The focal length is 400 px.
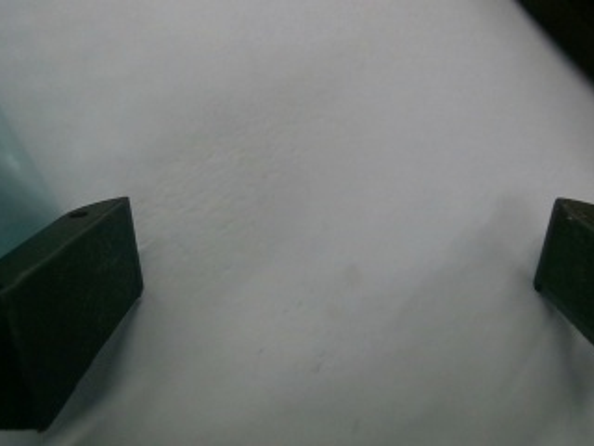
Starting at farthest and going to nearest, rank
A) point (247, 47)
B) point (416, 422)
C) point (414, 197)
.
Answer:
1. point (247, 47)
2. point (414, 197)
3. point (416, 422)

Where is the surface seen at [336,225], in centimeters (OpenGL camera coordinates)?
(1.0, -0.1, -10.2)

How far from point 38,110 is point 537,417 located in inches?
5.94

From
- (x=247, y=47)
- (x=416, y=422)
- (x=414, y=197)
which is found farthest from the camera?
(x=247, y=47)

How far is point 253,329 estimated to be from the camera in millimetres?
93

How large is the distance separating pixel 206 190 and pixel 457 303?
0.07 meters

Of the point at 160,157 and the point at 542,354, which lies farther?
the point at 160,157

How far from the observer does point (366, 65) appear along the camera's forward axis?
12.3cm

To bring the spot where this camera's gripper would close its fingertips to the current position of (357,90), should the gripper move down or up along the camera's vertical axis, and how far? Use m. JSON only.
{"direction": "up", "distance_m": 0.042}

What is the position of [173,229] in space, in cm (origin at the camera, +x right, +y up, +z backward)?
(-3.1, -0.2, -10.3)

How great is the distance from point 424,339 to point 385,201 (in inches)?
1.40

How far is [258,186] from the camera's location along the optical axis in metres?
0.11

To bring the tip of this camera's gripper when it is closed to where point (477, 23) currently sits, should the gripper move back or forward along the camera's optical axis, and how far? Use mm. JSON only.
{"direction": "forward", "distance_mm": 19}

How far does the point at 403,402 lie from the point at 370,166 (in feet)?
0.19

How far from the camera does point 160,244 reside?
0.10 m

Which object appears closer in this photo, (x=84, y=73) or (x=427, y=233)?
(x=427, y=233)

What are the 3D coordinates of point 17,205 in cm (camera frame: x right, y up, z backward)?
(-5.8, 0.4, -8.5)

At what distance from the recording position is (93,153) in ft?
0.37

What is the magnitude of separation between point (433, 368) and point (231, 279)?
5.1cm

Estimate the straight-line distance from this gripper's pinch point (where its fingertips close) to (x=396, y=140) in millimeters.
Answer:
29

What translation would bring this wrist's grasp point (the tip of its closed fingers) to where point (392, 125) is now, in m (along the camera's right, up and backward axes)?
(0.013, 0.030, -0.003)

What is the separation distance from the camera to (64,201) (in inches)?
4.21

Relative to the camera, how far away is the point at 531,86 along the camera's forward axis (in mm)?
120

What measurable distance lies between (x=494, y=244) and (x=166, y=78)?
0.342ft

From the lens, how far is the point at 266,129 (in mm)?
115

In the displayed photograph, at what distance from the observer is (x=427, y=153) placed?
0.11 metres
